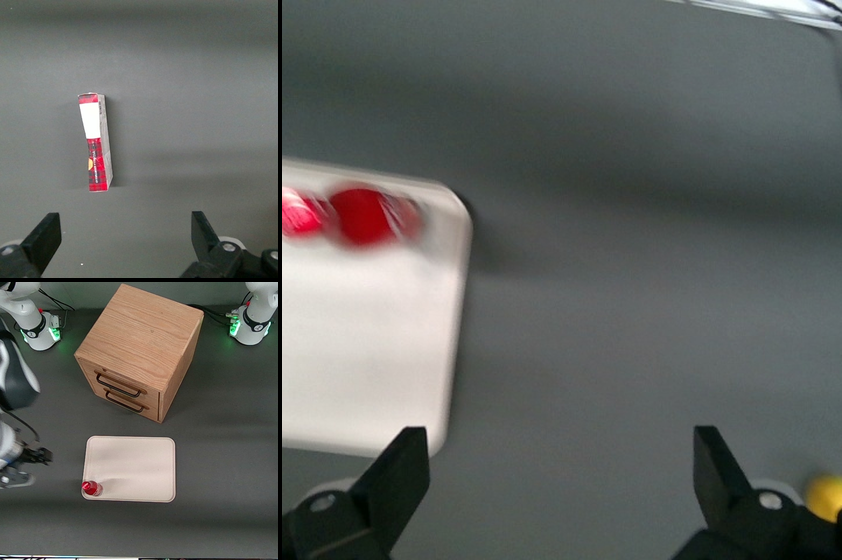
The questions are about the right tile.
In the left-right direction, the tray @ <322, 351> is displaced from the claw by 24.5 cm left.
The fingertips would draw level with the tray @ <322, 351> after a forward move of 27.1 cm.
